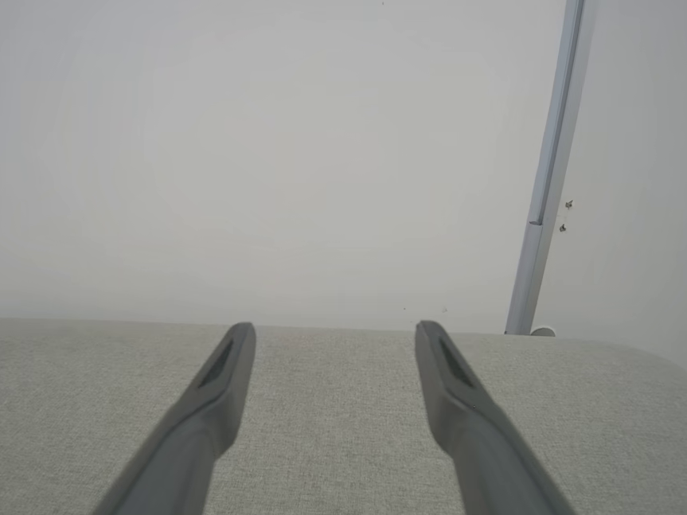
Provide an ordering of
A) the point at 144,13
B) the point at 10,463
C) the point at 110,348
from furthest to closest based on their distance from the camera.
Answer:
the point at 144,13 → the point at 110,348 → the point at 10,463

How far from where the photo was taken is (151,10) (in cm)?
50.7

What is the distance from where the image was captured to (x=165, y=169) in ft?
1.891

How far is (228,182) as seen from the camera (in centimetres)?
58.3

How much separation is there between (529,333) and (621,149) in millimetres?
322

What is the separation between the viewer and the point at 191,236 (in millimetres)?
612

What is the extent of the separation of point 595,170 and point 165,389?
646 mm

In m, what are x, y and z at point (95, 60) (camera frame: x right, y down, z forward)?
(-0.343, -0.274, 0.526)

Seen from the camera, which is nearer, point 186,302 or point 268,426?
point 268,426

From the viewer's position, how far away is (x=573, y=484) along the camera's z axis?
27.3cm

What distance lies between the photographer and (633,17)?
1.721 ft

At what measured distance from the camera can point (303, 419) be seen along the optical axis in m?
0.319

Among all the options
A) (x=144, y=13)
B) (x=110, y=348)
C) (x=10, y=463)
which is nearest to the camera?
(x=10, y=463)

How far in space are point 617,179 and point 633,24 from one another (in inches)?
8.24

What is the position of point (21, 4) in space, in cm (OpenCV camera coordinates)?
(-43.7, -34.6, 50.3)

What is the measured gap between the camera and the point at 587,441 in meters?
0.314

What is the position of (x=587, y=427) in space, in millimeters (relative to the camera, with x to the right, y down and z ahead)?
(203, 141, 329)

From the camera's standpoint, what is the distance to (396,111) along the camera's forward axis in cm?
54.7

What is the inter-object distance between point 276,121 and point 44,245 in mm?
435

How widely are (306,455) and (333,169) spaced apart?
399mm

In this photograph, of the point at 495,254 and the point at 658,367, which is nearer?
the point at 658,367

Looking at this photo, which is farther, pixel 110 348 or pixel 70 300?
pixel 70 300

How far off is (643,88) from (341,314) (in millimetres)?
544
